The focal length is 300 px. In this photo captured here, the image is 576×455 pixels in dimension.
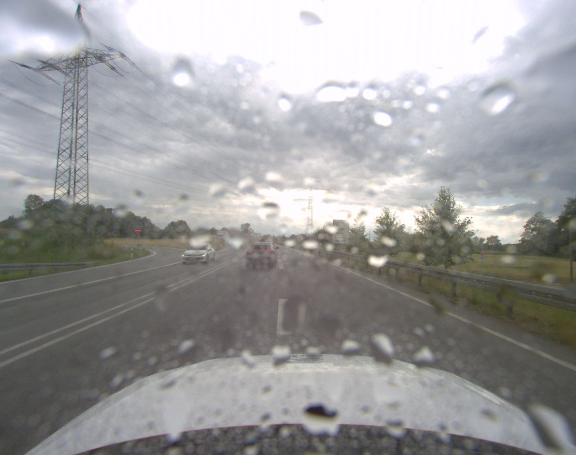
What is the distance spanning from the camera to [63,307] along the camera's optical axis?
24.9 ft

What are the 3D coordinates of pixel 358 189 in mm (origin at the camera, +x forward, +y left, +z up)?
(28965, -6687, 3553)

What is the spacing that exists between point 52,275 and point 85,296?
906cm

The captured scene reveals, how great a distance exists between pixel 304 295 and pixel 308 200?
21.6m

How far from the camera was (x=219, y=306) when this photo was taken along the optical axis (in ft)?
23.6

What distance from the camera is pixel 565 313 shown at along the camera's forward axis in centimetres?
547

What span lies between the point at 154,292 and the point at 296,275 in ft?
19.1

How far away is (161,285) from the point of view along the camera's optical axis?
36.1ft

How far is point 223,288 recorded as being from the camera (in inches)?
395

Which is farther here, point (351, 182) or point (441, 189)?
point (351, 182)

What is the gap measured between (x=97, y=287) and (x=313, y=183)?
21.6 meters

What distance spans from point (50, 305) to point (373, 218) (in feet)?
84.1

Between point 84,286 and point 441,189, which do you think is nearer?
point 84,286

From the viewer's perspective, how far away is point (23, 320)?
251 inches

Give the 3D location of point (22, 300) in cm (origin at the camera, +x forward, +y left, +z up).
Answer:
(857, 742, -203)

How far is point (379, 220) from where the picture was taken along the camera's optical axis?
28.3 m

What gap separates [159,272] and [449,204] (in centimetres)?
1650

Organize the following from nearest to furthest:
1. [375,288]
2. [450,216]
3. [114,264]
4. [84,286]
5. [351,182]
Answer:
[375,288]
[84,286]
[450,216]
[114,264]
[351,182]

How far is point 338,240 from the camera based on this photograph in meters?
29.3

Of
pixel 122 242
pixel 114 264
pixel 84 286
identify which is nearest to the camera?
pixel 84 286

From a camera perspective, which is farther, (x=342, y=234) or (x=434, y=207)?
(x=342, y=234)

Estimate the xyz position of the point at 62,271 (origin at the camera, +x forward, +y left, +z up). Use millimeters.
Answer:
(17654, 12922, -2509)

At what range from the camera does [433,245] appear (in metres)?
17.2
